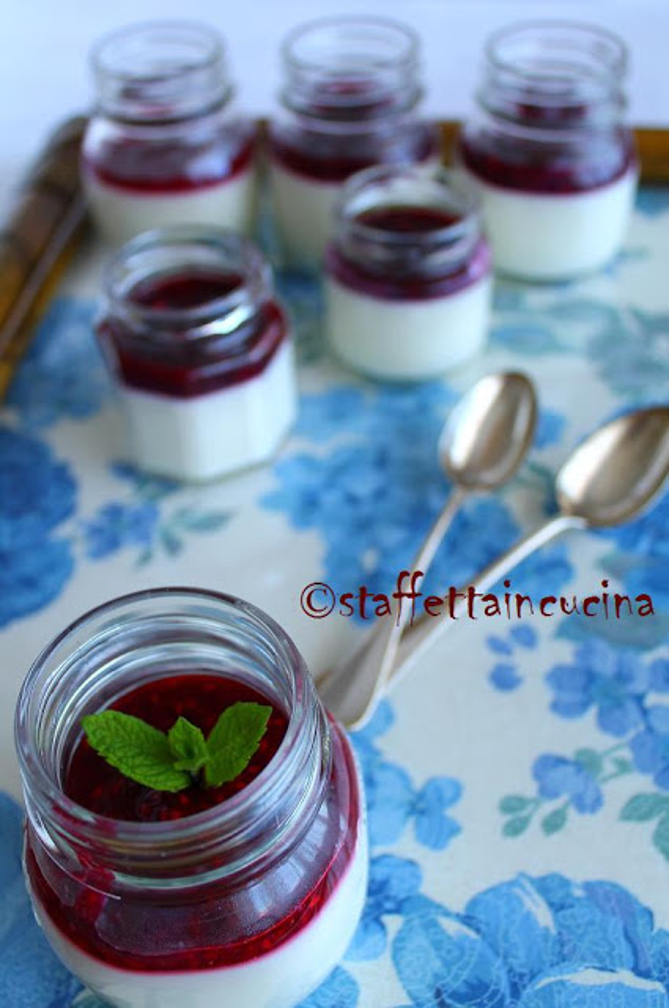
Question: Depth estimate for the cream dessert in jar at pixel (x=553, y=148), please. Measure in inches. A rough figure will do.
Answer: That's 22 in.

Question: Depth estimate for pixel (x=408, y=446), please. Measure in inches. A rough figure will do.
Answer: That's 21 in.

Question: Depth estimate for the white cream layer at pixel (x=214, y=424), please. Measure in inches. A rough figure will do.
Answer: That's 20 in.

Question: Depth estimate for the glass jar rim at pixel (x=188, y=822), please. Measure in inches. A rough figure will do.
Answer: That's 14 in.

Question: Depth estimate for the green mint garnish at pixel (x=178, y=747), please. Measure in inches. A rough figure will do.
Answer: That's 15 in.

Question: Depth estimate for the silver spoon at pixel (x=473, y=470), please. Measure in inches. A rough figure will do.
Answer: That's 20 in.

